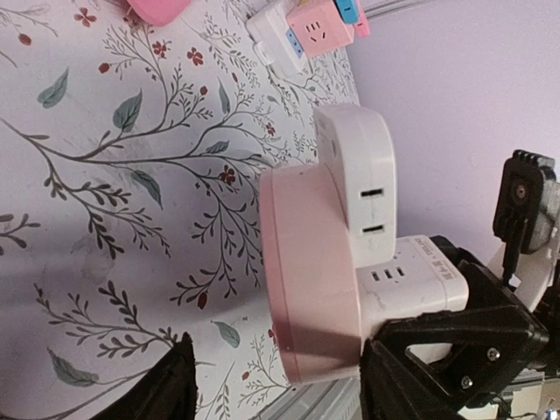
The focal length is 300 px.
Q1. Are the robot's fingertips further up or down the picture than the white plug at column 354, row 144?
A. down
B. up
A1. A

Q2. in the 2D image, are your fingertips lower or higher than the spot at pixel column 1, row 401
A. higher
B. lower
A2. A

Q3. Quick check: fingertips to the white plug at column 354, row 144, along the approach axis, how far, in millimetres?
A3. 24mm

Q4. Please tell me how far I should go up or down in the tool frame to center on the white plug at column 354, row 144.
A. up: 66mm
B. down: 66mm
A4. A

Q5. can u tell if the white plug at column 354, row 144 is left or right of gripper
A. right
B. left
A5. A

